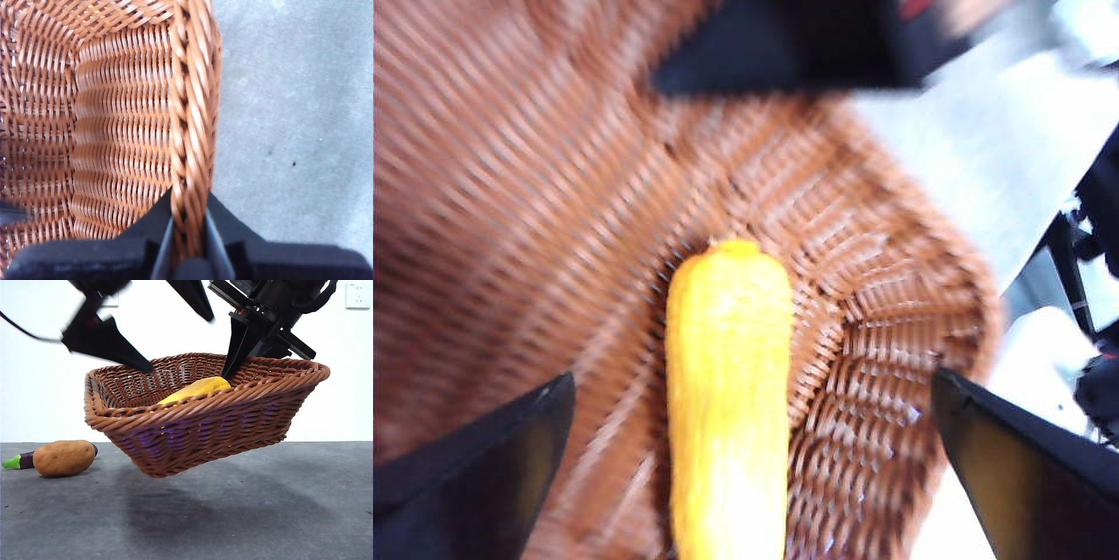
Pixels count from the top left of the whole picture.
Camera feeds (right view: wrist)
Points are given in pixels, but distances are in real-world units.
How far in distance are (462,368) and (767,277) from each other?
0.360 feet

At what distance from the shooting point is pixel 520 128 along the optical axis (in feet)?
0.667

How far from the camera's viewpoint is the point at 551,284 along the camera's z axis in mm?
196

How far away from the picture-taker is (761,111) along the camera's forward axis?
21.5 cm

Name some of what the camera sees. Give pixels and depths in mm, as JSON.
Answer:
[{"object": "yellow corn", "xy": [729, 397], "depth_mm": 193}]

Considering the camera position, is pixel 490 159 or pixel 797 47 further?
pixel 490 159

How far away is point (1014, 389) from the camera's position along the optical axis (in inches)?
15.11

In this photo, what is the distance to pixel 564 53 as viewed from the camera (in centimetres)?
20.9

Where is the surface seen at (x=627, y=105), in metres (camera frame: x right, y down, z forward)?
(-0.052, -0.072, 0.218)

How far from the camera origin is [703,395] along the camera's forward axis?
7.63 inches

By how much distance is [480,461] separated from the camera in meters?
0.072

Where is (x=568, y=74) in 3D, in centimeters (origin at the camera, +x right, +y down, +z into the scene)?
(-7.4, -8.2, 21.1)

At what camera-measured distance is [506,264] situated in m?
0.190

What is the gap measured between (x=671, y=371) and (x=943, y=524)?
124 mm

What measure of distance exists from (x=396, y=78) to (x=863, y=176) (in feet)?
0.582

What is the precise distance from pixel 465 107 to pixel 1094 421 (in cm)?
44.7

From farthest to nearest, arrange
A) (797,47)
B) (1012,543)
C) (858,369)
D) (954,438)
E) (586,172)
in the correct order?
(858,369) → (586,172) → (797,47) → (954,438) → (1012,543)

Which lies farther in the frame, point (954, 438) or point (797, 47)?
point (797, 47)
